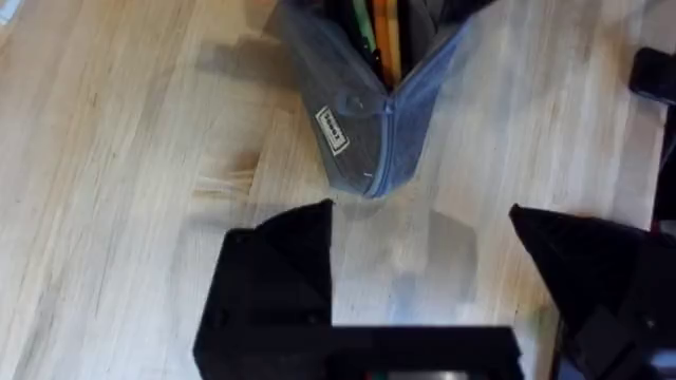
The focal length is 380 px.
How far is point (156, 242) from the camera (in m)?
0.321
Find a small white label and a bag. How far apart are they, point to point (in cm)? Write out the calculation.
Small white label: at (339, 141), depth ≈ 29.8 cm
Bag: at (370, 120), depth ≈ 26.1 cm
Offset in the image plane ≈ 2.2 cm
Depth offset = 29.8 − 26.1 = 3.7 cm
Total distance = √(offset in the image plane² + depth offset²) = √(2.2² + 3.7²) = 4.3 cm
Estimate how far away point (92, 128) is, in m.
0.329
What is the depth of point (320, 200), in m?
0.334
